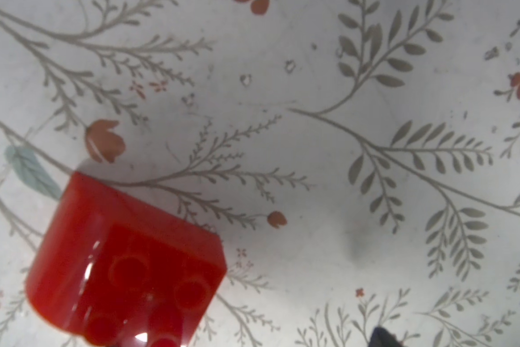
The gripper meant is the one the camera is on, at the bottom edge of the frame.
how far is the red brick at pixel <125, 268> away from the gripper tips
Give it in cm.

4.8 cm

